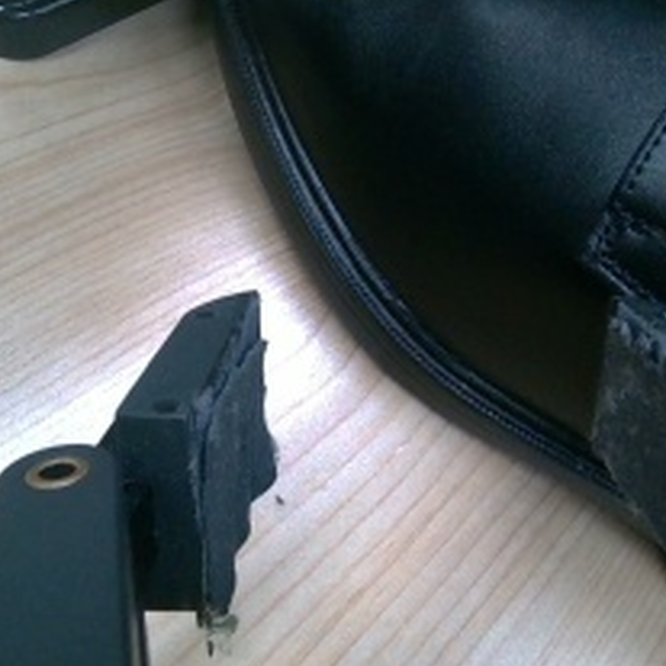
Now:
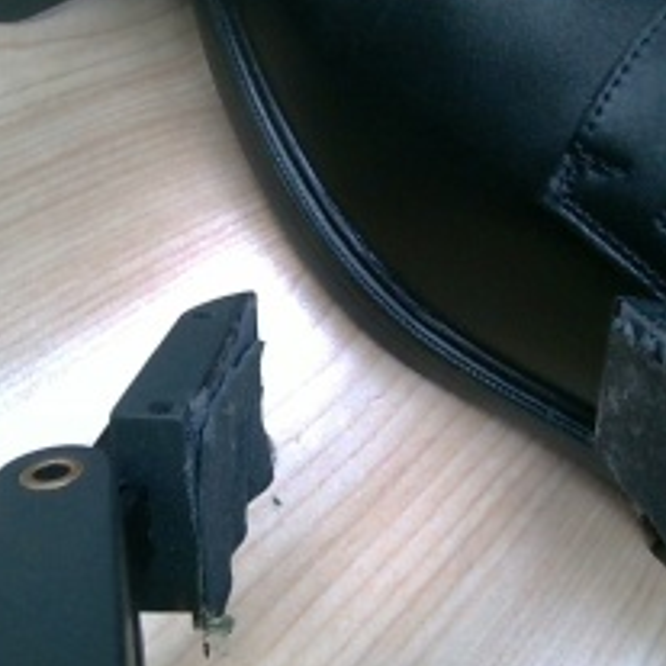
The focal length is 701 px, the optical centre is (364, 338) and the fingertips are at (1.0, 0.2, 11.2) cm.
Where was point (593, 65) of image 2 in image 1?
[632, 123]
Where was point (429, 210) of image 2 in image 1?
[461, 261]
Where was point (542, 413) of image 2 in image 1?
[572, 463]
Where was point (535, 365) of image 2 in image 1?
[564, 415]
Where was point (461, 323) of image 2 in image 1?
[490, 372]
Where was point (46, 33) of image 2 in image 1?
[66, 71]
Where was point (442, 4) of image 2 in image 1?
[475, 54]
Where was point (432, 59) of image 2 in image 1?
[466, 110]
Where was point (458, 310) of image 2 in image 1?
[489, 360]
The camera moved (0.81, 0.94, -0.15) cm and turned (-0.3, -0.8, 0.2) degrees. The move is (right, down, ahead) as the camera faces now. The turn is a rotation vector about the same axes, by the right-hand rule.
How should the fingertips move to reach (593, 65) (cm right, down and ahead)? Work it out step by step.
Match in image 1: (632, 123)
Lens distortion: small
Corrected for the turn = (632, 123) rotated by (0.3, 0.8, -0.2) degrees = (643, 117)
Shift in y = 117 - 65 = 52 px
Pixels from centre = 117 - 338 = -221 px
Depth = (focal length · move down - pixels from centre · move ahead) / shift = (701 · 0.94 - (-221) · (-0.15)) / 52 = (658.94 - 33.15) / 52 = 625.79 / 52 = 12.0 cm
Right of the camera = (x - centre x) · depth / focal length = (593 - 364) · 12.0 / 701 = 3.9 cm
Down from the camera = (y - centre y) · depth / focal length = (65 - 338) · 12.0 / 701 = -4.7 cm
From the fingertips = (right, down, depth) - fingertips = (3.9, -4.7, 12.0) - (1.0, 0.2, 11.2) = (2.9, -4.9, 0.8) cm
If I closed now, would that point be between the fingertips? no
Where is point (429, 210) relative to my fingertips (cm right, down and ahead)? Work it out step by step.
Match in image 1: (461, 261)
Lens distortion: small
Corrected for the turn = (461, 261) rotated by (0.3, 0.8, -0.2) degrees = (471, 257)
Shift in y = 257 - 210 = 47 px
Pixels from centre = 257 - 338 = -81 px
Depth = (focal length · move down - pixels from centre · move ahead) / shift = (701 · 0.94 - (-81) · (-0.15)) / 47 = (658.94 - 12.15) / 47 = 646.79 / 47 = 13.8 cm
Right of the camera = (x - centre x) · depth / focal length = (429 - 364) · 13.8 / 701 = 1.3 cm
Down from the camera = (y - centre y) · depth / focal length = (210 - 338) · 13.8 / 701 = -2.5 cm
From the fingertips = (right, down, depth) - fingertips = (1.3, -2.5, 13.8) - (1.0, 0.2, 11.2) = (0.3, -2.7, 2.6) cm
If I closed now, would that point be between the fingertips? no
